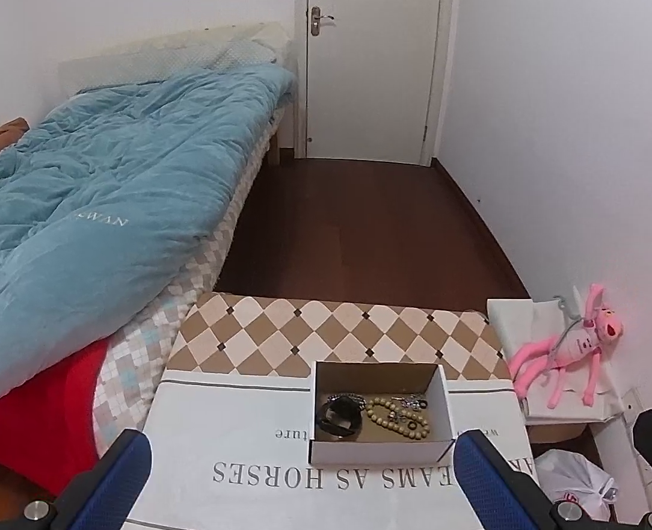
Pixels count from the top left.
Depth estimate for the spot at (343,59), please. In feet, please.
6.6ft
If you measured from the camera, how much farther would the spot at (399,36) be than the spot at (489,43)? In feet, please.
1.5ft
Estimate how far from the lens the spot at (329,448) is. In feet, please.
1.3ft
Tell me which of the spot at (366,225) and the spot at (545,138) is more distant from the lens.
The spot at (366,225)
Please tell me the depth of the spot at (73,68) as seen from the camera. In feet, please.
5.7ft
